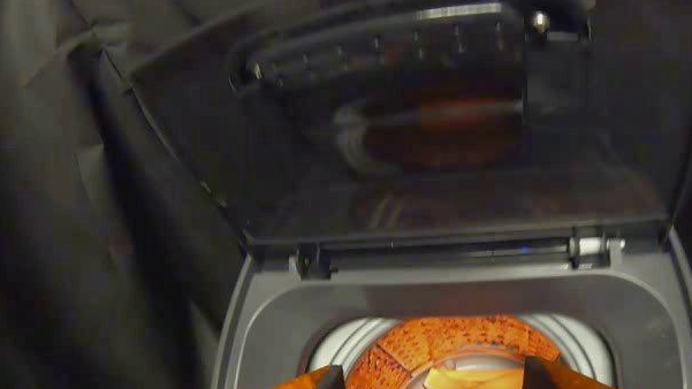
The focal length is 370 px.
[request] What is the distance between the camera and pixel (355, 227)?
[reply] The estimated depth of pixel (355, 227) from the camera is 12.8 inches.
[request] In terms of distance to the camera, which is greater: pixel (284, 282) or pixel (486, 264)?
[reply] Looking at pixel (284, 282) and pixel (486, 264), the one further back is pixel (284, 282).
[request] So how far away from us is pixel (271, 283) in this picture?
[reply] Along the camera's viewing axis, pixel (271, 283) is 14.2 inches out.
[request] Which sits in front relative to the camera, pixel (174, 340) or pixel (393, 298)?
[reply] Comparing pixel (174, 340) with pixel (393, 298), the nearer to the camera is pixel (393, 298).
